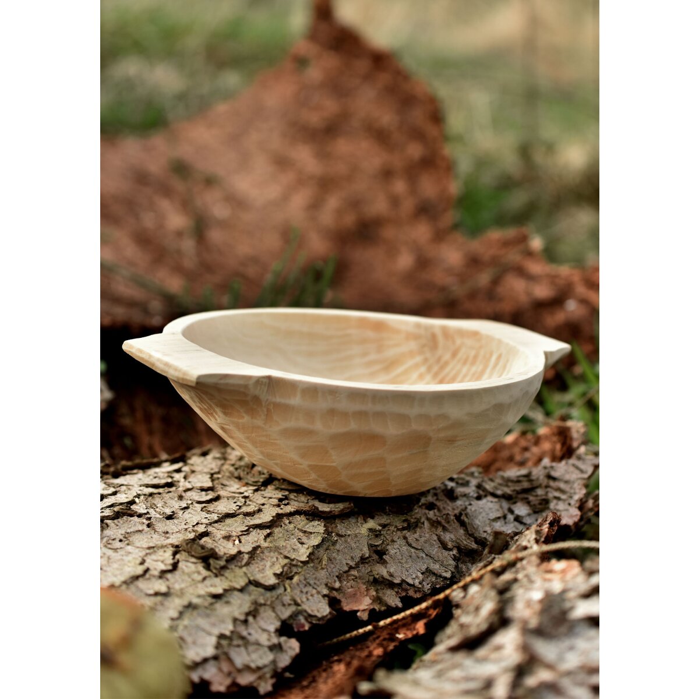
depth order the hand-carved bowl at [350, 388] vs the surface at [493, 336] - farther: the surface at [493, 336]
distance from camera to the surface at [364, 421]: 777 mm
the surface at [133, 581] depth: 773 mm
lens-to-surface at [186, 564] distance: 793 mm
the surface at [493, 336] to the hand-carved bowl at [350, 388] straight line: 253 mm
